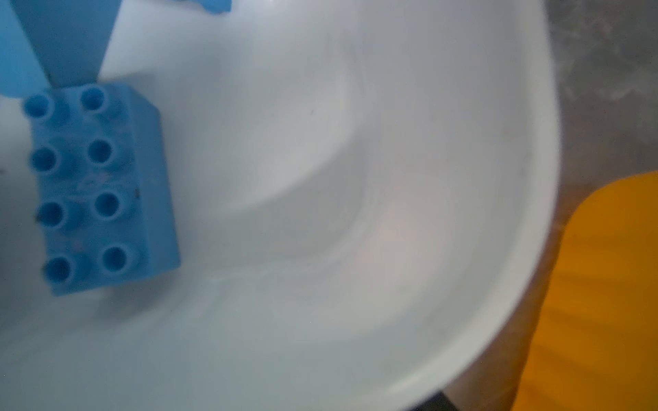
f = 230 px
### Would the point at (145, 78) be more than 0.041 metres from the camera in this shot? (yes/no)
Yes.

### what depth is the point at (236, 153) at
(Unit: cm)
About 9.9 centimetres.

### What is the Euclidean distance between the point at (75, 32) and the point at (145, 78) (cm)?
About 2.3 centimetres.

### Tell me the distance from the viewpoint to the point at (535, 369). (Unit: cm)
About 9.6 centimetres.

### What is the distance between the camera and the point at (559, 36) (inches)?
About 4.7 inches.

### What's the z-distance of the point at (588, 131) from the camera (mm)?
About 118 millimetres.

